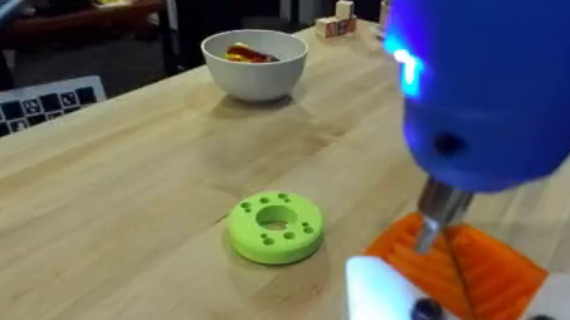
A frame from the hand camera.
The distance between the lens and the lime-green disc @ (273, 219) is 44.2 cm.
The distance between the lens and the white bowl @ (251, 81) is 61.4 cm.
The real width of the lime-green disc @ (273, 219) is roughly 8.5 cm.
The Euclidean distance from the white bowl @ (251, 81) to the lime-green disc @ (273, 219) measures 25.4 cm.
